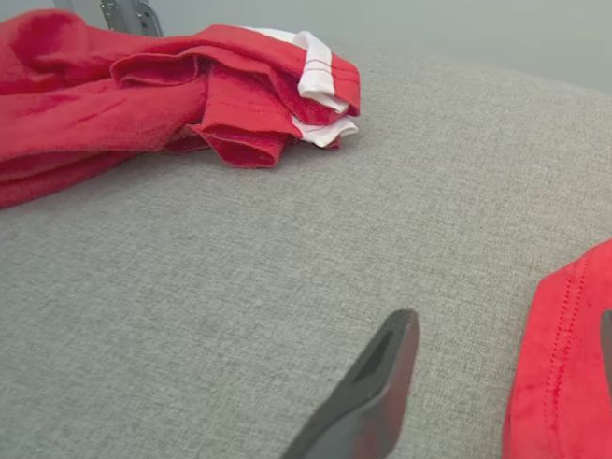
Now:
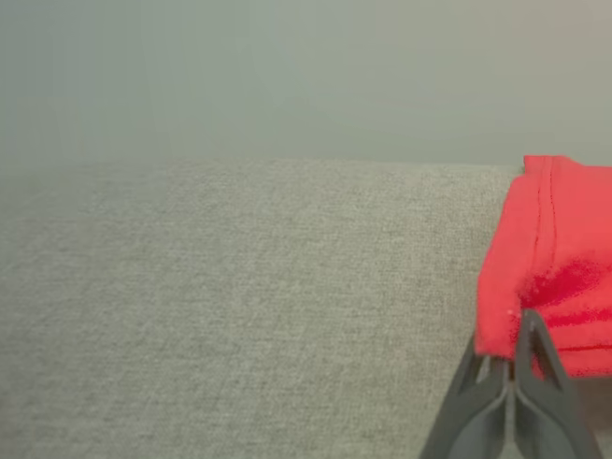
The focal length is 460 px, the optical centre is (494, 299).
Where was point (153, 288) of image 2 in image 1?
[434, 94]
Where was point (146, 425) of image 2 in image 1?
[444, 139]
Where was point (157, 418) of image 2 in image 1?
[448, 138]
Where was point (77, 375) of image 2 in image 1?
[405, 117]
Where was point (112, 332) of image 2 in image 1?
[418, 106]
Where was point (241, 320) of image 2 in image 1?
[482, 116]
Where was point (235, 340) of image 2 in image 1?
[481, 122]
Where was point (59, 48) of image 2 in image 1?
out of view
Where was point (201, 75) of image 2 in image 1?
[408, 4]
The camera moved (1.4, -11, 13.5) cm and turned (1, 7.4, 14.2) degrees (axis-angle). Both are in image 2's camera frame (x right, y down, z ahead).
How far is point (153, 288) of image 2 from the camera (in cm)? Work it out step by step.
In image 1: (434, 94)
Lens distortion: too large to triangulate
Estimated depth ≈ 16.5 cm
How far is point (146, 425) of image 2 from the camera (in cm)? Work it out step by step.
In image 1: (444, 139)
Lens distortion: too large to triangulate
Estimated depth ≈ 12.6 cm
